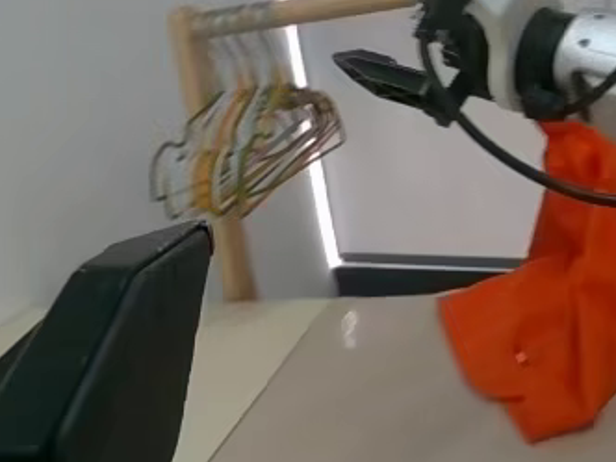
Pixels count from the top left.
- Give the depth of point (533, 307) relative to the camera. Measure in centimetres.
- 61.5 centimetres.
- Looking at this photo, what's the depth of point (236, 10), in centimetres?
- 78.3 centimetres.
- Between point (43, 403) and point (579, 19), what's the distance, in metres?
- 0.346 metres.
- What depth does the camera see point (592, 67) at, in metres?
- 0.336 metres.
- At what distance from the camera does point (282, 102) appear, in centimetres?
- 82.9 centimetres.
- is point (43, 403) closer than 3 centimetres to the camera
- No.
